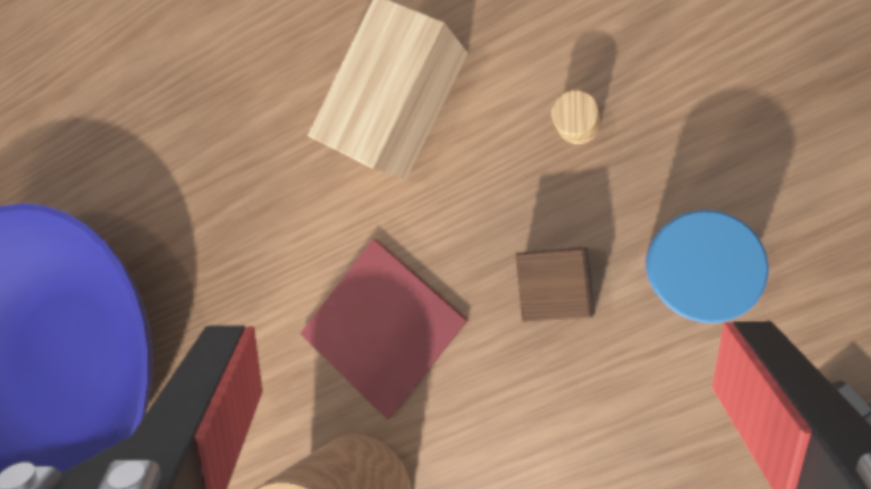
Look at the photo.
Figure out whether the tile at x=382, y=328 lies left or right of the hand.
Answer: left
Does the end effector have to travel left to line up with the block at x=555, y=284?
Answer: nope
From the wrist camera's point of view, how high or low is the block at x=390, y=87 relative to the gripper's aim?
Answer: up 0.7 inches
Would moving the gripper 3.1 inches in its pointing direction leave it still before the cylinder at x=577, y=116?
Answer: yep
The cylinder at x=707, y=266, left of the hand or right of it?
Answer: right
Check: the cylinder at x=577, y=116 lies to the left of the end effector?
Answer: nope
